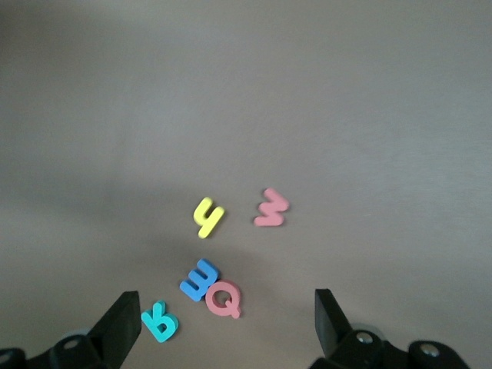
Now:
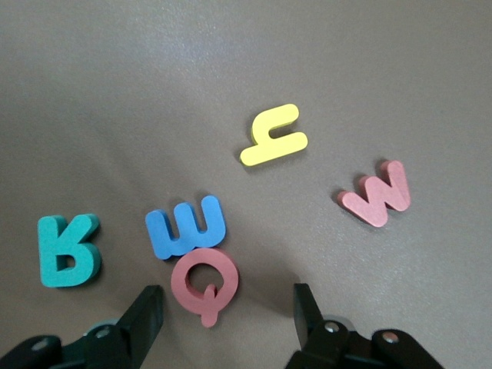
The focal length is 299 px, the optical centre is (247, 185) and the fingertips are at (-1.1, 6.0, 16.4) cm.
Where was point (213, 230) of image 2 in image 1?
[210, 274]
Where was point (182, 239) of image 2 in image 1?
[200, 287]
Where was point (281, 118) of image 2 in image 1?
[205, 206]
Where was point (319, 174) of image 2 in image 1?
[240, 216]
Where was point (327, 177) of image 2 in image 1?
[245, 215]
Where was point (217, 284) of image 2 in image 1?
[229, 296]
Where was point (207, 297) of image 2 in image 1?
[228, 305]
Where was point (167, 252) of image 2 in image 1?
[198, 296]
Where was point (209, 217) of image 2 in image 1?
[205, 270]
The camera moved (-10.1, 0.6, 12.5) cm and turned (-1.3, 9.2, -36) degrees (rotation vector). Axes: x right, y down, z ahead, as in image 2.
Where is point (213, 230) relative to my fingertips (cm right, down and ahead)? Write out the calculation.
In image 1: (210, 274)
Lens distortion: small
Corrected for the turn = (210, 274) rotated by (1.3, -9.2, 36) degrees = (117, 216)
Parallax in x = 117 − 213 = -96 px
Pixels from centre = 117 − 247 = -130 px
Depth = (focal length × move right − pixels from centre × move ahead) / parallax = (299 × (-10.1) − (-130) × 12.5) / (-96) = (-3019.9 − (-1625)) / (-96) = -1394.9 / (-96) = 14.5 cm
Right of the camera = (x − centre x) × depth / focal length = (213 − 247) × 14.5 / 299 = -1.6 cm
Down from the camera = (y − centre y) × depth / focal length = (230 − 185) × 14.5 / 299 = 2.2 cm
From the fingertips = (right, down, depth) − fingertips = (-1.6, 2.2, 14.5) − (-1.1, 6.0, 16.4) = (-0.5, -3.8, -1.9) cm
Between the fingers? no
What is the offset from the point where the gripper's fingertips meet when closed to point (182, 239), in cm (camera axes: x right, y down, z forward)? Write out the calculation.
In image 1: (200, 287)
Lens distortion: small
Corrected for the turn = (200, 287) rotated by (1.3, -9.2, 36) degrees = (100, 221)
Parallax in x = 100 − 182 = -82 px
Pixels from centre = 100 − 247 = -147 px
Depth = (focal length × move right − pixels from centre × move ahead) / parallax = (299 × (-10.1) − (-147) × 12.5) / (-82) = (-3019.9 − (-1837.5)) / (-82) = -1182.4 / (-82) = 14.4 cm
Right of the camera = (x − centre x) × depth / focal length = (182 − 247) × 14.4 / 299 = -3.1 cm
Down from the camera = (y − centre y) × depth / focal length = (239 − 185) × 14.4 / 299 = 2.6 cm
From the fingertips = (right, down, depth) − fingertips = (-3.1, 2.6, 14.4) − (-1.1, 6.0, 16.4) = (-2.0, -3.4, -2.0) cm
Between the fingers? no
